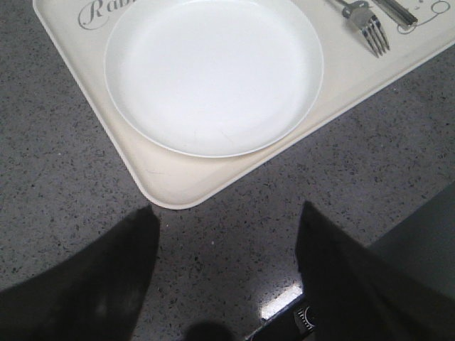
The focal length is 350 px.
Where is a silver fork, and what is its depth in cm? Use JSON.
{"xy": [357, 12], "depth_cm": 32.8}
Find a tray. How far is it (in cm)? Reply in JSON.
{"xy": [174, 180], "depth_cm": 27.5}
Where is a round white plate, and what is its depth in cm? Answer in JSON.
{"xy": [214, 78], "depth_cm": 31.0}
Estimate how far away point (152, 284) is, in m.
0.247
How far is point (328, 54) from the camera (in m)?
0.324
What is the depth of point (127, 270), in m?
0.094
